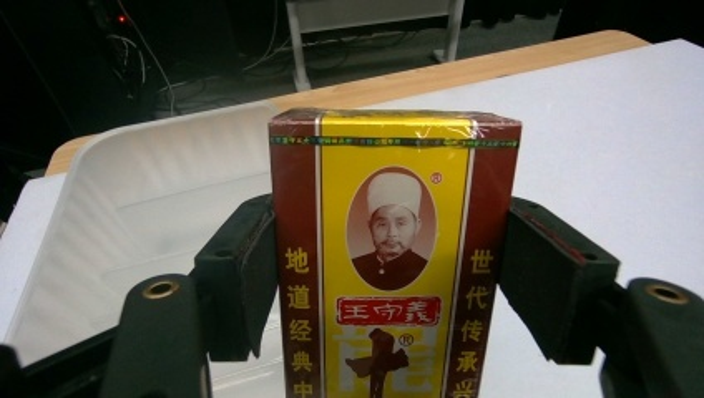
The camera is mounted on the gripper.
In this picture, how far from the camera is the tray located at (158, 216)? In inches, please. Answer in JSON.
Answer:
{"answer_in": 9.3}
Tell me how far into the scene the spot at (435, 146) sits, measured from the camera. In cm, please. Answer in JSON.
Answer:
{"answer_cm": 7.7}
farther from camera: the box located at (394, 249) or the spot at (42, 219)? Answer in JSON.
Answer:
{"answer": "spot at (42, 219)"}
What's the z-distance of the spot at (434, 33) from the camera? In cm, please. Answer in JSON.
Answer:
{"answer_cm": 189.9}
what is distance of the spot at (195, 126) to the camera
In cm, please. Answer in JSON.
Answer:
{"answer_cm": 24.0}
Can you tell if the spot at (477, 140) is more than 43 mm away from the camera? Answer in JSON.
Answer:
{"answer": true}
